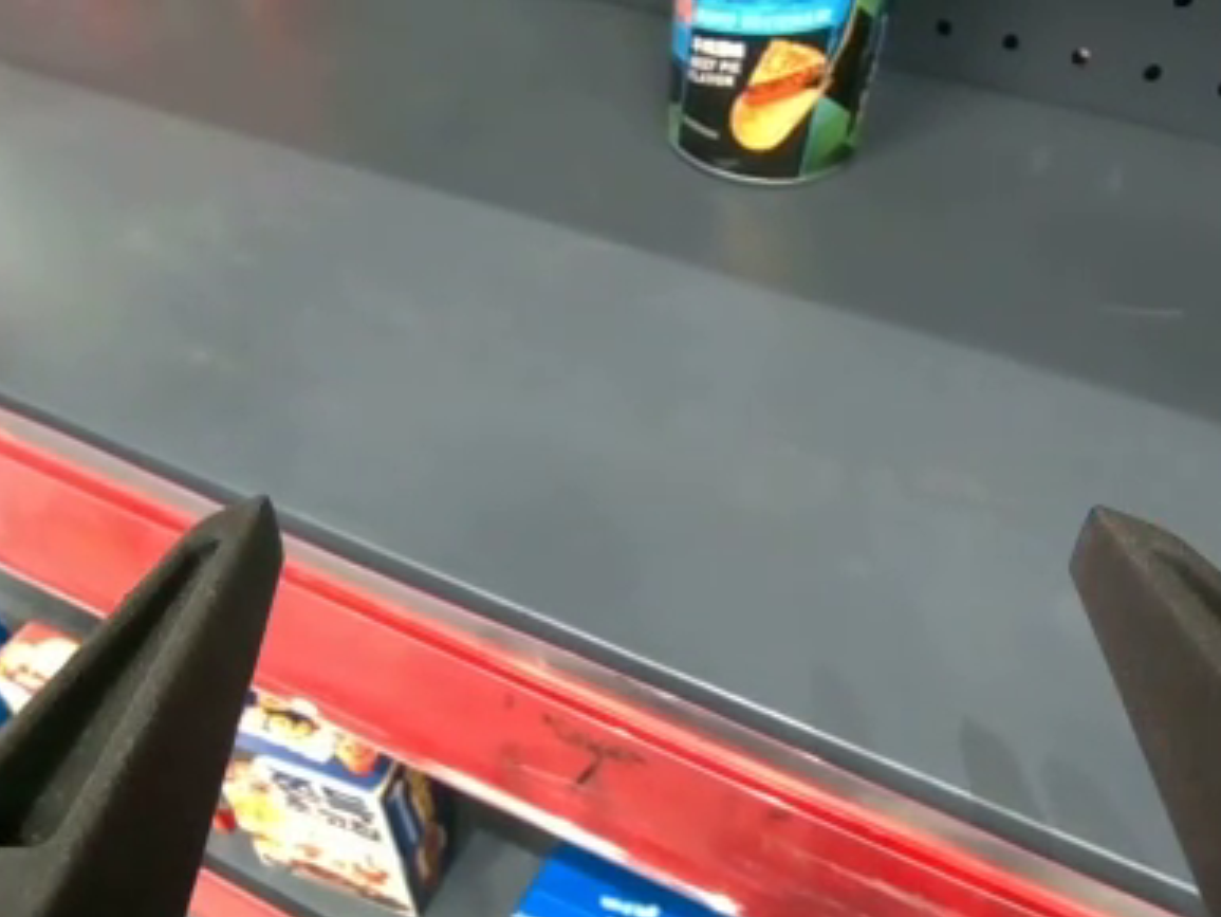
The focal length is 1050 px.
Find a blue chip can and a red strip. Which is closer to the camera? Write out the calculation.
Blue chip can: pixel (775, 55), depth ~ 33.0 cm
Red strip: pixel (864, 890), depth ~ 25.0 cm
Depths: 25.0 < 33.0
Answer: red strip
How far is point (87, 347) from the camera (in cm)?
30.0
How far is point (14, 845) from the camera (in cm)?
8.0
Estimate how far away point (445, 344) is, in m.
0.310
